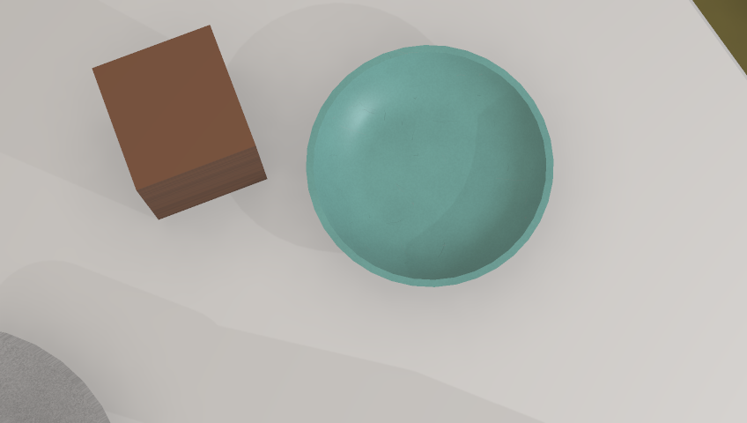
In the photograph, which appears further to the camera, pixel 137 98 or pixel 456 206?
pixel 456 206

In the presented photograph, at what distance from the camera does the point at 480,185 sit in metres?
0.69

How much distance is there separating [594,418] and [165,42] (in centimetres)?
23.1

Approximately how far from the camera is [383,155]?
2.268 feet

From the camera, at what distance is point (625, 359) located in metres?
0.68

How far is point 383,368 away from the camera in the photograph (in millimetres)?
679

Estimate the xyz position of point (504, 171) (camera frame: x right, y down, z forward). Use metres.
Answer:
(0.055, -0.017, 0.689)

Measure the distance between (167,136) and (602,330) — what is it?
197 mm

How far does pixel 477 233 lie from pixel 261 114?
0.346 ft

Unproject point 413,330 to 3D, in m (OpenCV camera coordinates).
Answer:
(0.017, 0.049, 0.681)

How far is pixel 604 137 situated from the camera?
2.284 feet

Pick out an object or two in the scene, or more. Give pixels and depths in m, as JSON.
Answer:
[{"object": "block", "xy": [180, 122], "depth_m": 0.634}]

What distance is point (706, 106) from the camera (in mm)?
698

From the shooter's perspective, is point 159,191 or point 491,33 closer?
point 159,191

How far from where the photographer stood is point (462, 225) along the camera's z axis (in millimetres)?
685

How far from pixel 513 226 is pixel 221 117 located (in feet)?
0.43

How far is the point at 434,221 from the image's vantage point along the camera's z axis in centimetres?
68.6
